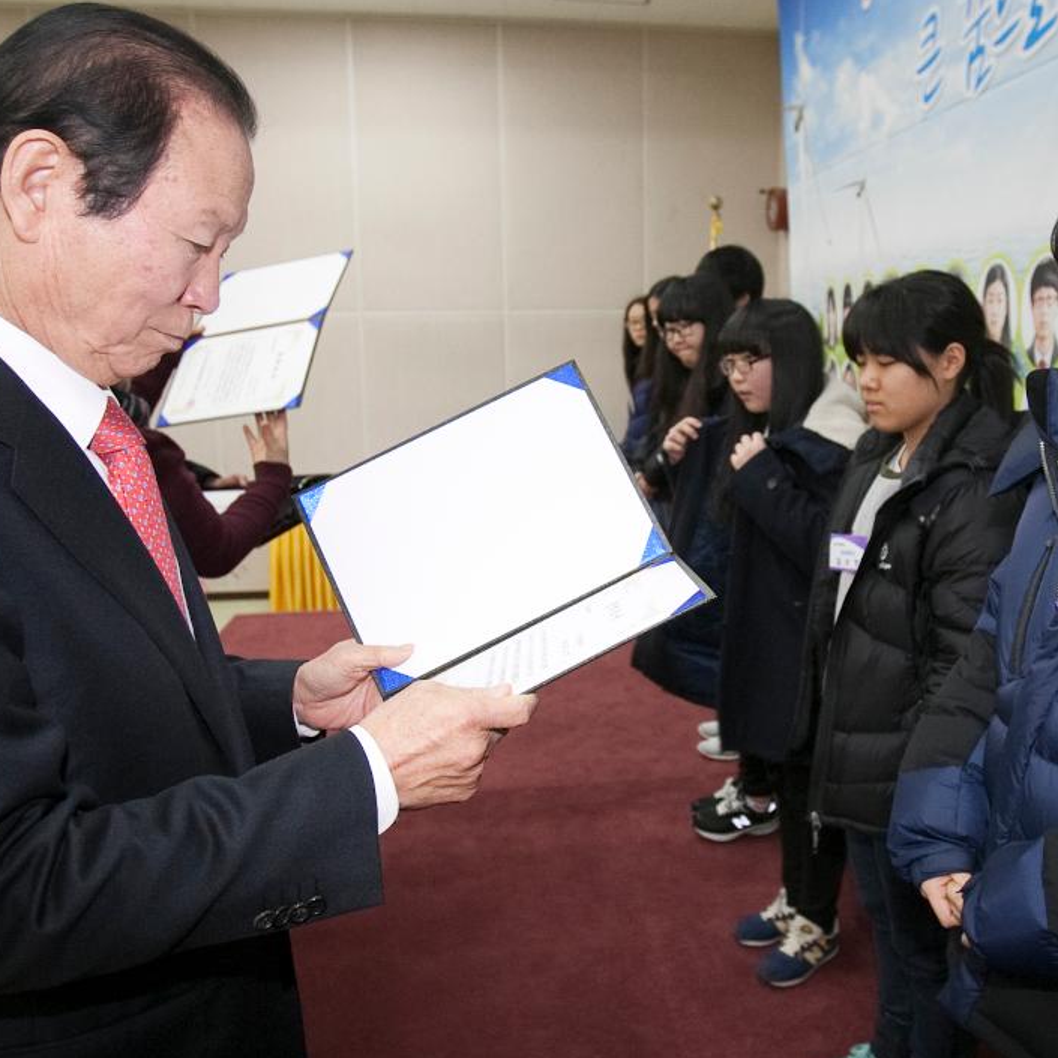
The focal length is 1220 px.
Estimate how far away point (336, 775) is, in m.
0.974
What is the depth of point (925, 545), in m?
1.821
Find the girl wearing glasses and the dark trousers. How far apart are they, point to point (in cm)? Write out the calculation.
Girl wearing glasses: at (772, 595), depth ≈ 244.1 cm
Dark trousers: at (910, 983), depth ≈ 193.6 cm
Offset in the image plane ≈ 61.8 cm
Depth offset = 244.1 - 193.6 = 50.5 cm
Straight-line distance = √(offset in the image plane² + depth offset²) = √(61.8² + 50.5²) = 79.8 cm
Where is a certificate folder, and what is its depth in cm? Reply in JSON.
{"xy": [498, 544], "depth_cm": 127.3}
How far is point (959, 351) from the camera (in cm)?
194.3
